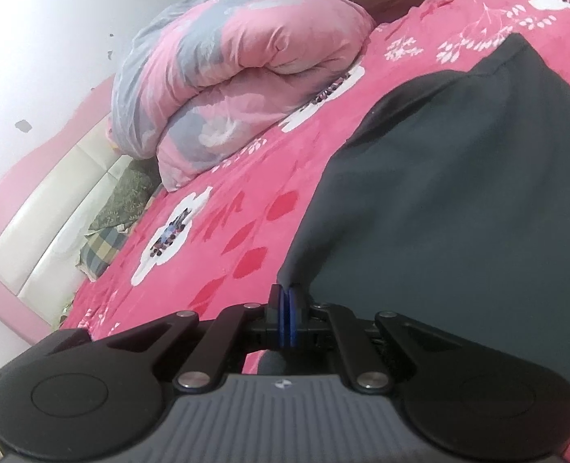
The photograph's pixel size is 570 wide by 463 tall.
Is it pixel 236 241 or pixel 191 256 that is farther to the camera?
pixel 191 256

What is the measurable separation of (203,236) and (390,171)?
1.259 ft

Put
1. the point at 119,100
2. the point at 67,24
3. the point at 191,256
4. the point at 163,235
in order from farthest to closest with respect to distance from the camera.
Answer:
the point at 67,24 → the point at 119,100 → the point at 163,235 → the point at 191,256

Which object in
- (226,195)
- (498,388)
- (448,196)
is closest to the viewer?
(498,388)

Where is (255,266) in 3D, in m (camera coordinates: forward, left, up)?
(0.327, 0.032, -0.038)

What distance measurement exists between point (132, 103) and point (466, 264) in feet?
2.931

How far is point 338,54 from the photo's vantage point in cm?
54.7

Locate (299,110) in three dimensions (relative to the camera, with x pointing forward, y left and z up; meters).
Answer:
(0.597, -0.032, 0.253)

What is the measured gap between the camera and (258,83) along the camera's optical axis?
0.602m

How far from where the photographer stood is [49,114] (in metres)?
0.990

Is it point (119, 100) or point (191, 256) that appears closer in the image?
point (191, 256)

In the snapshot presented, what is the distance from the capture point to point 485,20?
0.313 meters

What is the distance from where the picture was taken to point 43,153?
0.944 m

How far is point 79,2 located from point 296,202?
1942 mm

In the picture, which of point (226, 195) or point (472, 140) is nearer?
point (472, 140)

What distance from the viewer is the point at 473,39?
1.011ft

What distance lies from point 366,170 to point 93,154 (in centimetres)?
127.1

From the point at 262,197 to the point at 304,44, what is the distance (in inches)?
12.96

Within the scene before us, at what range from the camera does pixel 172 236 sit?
605 mm

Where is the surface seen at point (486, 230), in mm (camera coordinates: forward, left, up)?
(127, -101, -1)

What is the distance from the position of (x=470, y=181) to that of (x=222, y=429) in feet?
0.561

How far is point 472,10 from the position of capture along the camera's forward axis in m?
0.367

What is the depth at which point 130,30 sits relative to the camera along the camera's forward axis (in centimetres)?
133.1
